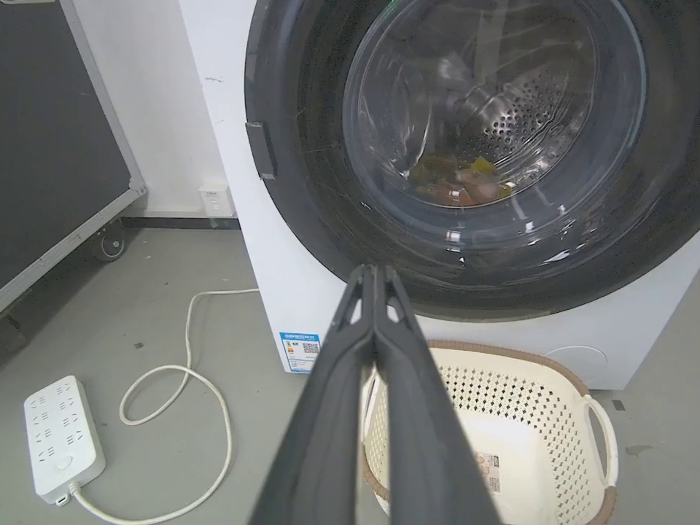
distance camera the point at (547,255)
(A) 5 inches
(B) 3 inches
(C) 9 inches
(D) 16 inches
(D) 16 inches
Kindly provide the distance between the point at (660,127) and the point at (622,68).
(A) 3 inches
(B) 2 inches
(A) 3 inches
Which is farther away in this picture, the point at (230,272) or the point at (585,431)?
(A) the point at (585,431)
(B) the point at (230,272)
(B) the point at (230,272)
How far back from the lens is the point at (622,68)?
(A) 76 inches
(B) 23 inches
(C) 42 inches
(D) 13 inches
(D) 13 inches
Looking at this photo, what's the depth of the point at (428,202)?
(A) 10 inches
(B) 5 inches
(C) 18 inches
(C) 18 inches
Compute the norm of the vector from the point at (67,472) to the point at (547,255).
(A) 47 inches
(B) 31 inches
(B) 31 inches
How far is the point at (230,272) away from the point at (585,431)?
(A) 70 inches
(B) 139 inches
(C) 277 inches
(D) 35 inches
(D) 35 inches
The point at (67,472) nearer to the lens than the point at (660,127)?
(A) No
(B) Yes
(A) No
